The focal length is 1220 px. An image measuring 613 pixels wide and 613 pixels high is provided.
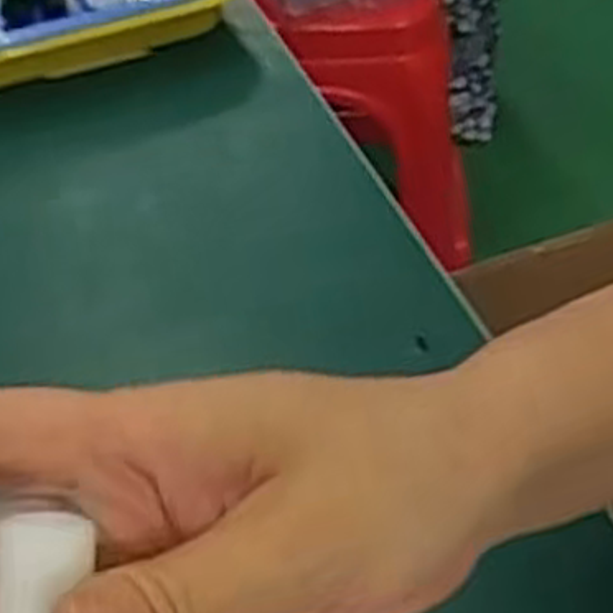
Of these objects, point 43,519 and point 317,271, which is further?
point 317,271

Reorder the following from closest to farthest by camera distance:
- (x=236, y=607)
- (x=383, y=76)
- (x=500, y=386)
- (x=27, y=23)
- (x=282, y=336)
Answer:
(x=236, y=607) < (x=500, y=386) < (x=282, y=336) < (x=27, y=23) < (x=383, y=76)

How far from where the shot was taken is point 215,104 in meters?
0.640

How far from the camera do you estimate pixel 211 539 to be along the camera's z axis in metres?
0.250

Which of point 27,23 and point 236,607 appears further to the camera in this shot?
point 27,23

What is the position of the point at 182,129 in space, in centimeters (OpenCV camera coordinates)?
(-6.4, -9.1, 62.5)

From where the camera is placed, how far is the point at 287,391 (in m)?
0.264

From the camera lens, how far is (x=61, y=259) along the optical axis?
1.813ft

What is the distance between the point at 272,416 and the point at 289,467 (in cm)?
1.2

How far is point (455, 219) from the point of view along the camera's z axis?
1422mm

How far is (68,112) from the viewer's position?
2.133ft

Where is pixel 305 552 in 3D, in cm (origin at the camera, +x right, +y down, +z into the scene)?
(0.0, 4.8, 24.6)

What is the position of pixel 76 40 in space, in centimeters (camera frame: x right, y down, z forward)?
(-12.2, -14.1, 64.1)

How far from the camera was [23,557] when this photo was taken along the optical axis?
0.813 feet

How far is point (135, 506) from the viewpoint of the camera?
0.833ft

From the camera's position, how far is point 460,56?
1728mm

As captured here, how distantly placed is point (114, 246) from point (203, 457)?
0.311 meters

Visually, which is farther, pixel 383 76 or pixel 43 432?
pixel 383 76

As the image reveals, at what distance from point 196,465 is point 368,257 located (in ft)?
0.976

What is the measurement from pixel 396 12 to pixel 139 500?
1079mm

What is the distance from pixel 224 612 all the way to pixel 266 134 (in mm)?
393

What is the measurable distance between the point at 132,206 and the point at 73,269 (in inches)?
1.89

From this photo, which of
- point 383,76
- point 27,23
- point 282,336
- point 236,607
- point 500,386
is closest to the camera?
point 236,607
